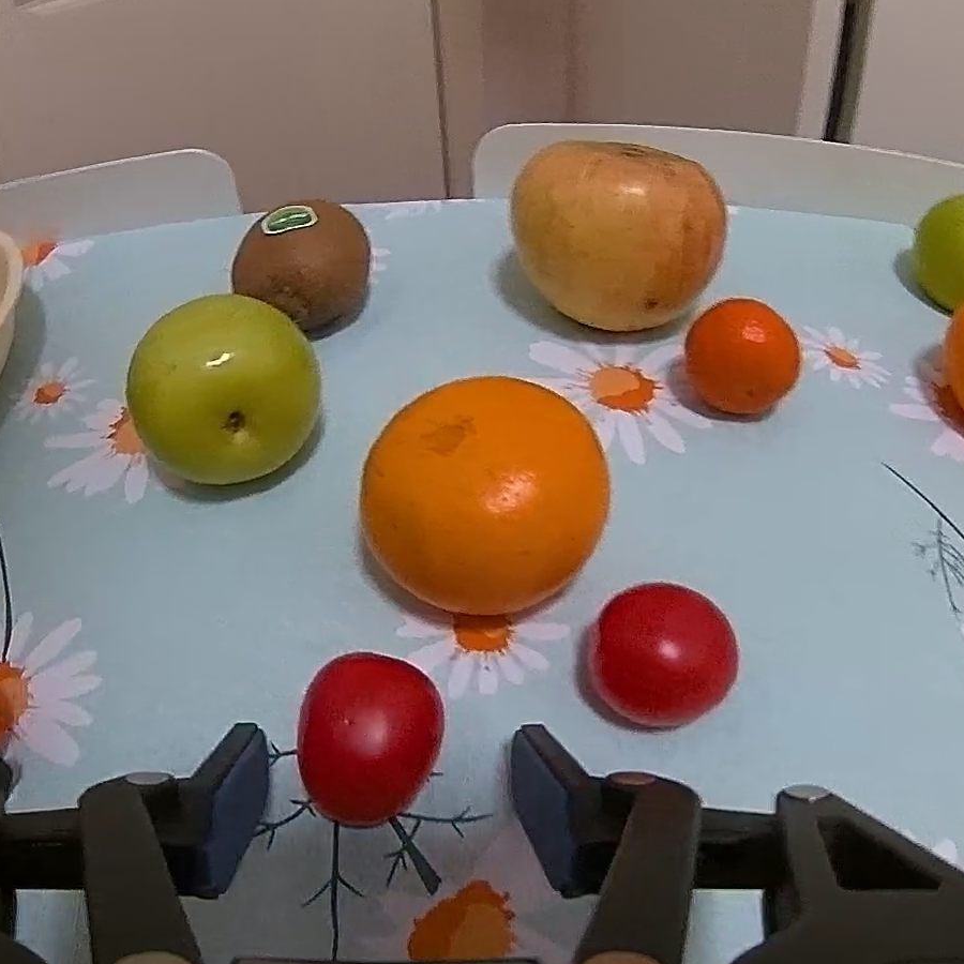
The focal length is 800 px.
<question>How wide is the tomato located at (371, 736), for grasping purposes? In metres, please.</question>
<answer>I'd say 0.030 metres.</answer>
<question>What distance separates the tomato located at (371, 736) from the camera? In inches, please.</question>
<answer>Approximately 6.2 inches.</answer>
